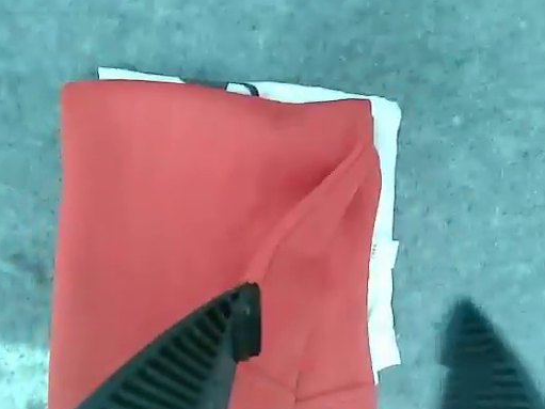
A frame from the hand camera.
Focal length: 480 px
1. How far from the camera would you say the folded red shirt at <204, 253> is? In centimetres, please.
20.9 centimeters
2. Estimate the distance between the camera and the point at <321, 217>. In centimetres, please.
20.2 centimeters
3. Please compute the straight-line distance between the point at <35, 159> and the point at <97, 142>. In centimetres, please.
5.2 centimeters
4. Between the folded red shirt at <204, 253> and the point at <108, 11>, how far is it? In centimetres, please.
13.0 centimeters
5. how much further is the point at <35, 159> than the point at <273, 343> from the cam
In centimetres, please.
3.9 centimeters
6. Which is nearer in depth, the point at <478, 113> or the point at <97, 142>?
the point at <97, 142>
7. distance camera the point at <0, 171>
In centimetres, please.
23.7 centimeters
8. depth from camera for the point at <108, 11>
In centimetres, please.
24.3 centimeters
